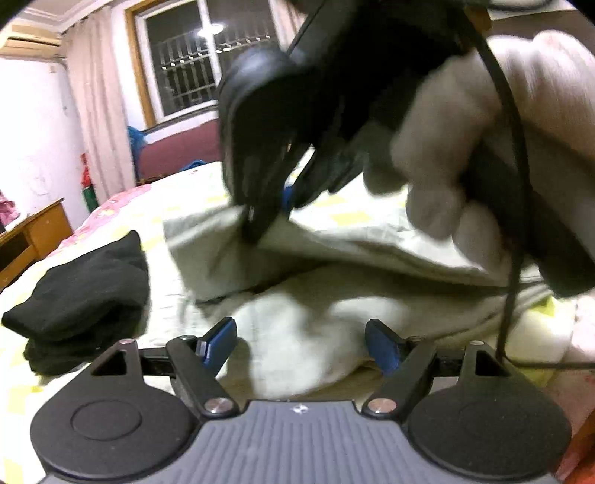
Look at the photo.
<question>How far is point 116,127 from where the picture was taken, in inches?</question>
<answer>72.0 in</answer>
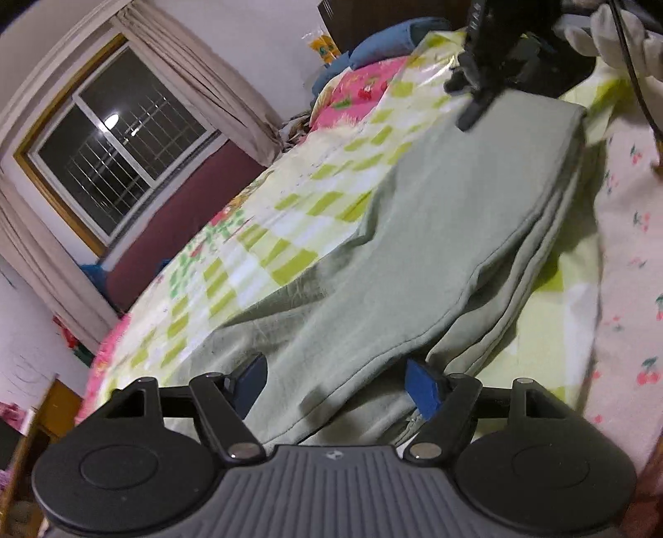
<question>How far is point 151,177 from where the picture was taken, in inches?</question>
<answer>82.4 in</answer>
